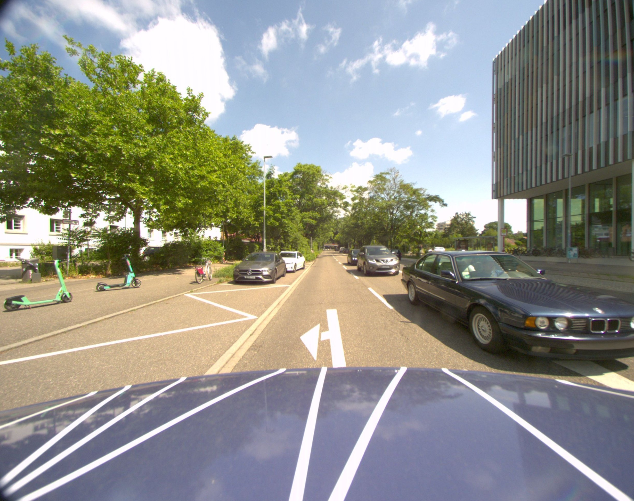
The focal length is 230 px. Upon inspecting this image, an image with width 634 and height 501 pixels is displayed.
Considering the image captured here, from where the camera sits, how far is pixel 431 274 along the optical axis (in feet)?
16.4

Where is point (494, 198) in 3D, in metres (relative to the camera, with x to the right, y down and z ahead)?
(25.37, -7.46, 32.65)

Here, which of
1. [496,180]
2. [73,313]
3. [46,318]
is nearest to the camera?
[46,318]

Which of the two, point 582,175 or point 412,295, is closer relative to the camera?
point 412,295

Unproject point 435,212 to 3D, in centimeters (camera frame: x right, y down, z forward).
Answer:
(2175, -697, 4228)

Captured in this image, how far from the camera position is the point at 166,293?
8.42 meters

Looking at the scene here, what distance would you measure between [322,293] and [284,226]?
13.3 metres

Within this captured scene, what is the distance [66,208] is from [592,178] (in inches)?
1648

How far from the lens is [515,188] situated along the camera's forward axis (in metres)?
29.0

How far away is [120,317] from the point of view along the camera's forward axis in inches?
226

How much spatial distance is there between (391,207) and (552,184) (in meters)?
23.8

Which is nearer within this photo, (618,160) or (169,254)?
(169,254)

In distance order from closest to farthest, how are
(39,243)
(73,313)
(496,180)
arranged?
(73,313) < (39,243) < (496,180)

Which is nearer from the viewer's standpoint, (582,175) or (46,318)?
(46,318)

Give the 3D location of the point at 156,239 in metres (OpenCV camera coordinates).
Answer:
(-23.95, -1.65, 35.93)

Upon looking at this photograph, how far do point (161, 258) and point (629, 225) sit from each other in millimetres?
35467

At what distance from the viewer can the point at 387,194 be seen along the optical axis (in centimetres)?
4630

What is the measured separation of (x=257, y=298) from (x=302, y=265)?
1000 centimetres

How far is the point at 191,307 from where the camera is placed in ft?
22.5

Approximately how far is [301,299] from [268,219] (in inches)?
439

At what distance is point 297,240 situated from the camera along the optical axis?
1007 inches

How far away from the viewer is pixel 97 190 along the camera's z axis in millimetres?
14601

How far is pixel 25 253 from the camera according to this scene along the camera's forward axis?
20.7 metres
